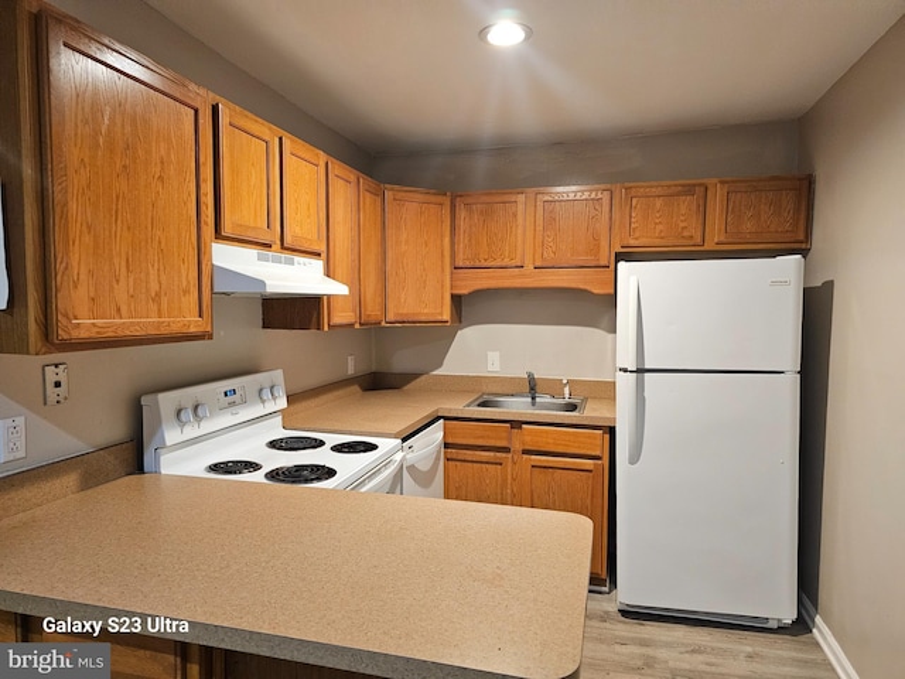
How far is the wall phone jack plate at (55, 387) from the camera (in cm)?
161.8
